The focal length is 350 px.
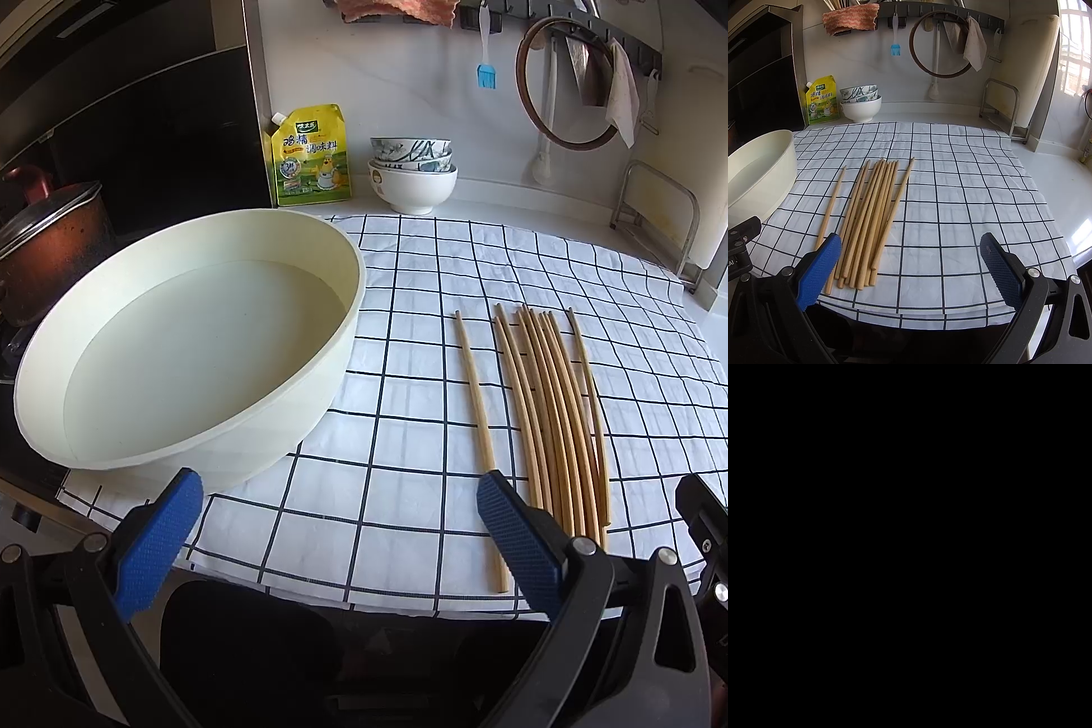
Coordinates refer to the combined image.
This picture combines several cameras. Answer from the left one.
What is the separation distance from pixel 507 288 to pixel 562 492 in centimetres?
23.3

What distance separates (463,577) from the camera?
0.157m

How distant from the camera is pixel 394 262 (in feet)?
1.250

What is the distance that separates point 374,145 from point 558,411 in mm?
415

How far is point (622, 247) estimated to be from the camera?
48.0 centimetres

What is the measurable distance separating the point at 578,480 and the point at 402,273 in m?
0.269

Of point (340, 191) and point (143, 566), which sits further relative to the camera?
point (340, 191)

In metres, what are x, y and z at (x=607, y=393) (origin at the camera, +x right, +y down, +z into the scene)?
(0.215, 0.024, 0.247)

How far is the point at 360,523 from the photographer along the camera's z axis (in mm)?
182

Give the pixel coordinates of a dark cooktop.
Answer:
(5, 404)

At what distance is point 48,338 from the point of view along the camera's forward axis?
209mm

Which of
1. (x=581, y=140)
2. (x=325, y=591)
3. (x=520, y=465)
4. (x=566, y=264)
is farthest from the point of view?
(x=581, y=140)

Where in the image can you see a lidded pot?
[44, 247]

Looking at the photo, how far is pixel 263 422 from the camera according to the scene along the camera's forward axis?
0.152 m

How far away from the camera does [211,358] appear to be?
9.67 inches

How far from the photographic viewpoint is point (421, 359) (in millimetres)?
275

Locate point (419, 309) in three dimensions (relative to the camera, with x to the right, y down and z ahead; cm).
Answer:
(5.2, -5.1, 32.0)

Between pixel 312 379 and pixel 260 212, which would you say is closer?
pixel 312 379

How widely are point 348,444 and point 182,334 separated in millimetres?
174
